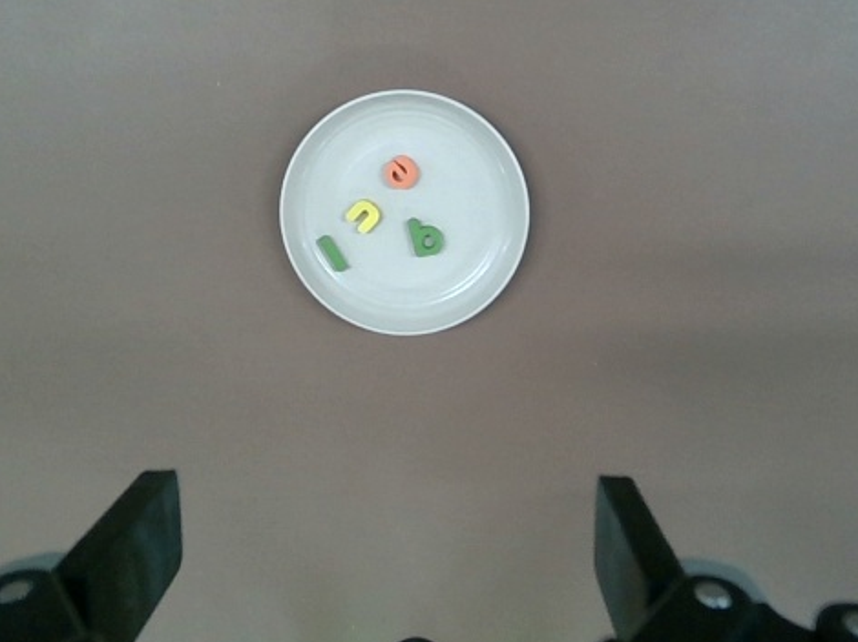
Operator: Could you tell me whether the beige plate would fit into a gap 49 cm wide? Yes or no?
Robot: yes
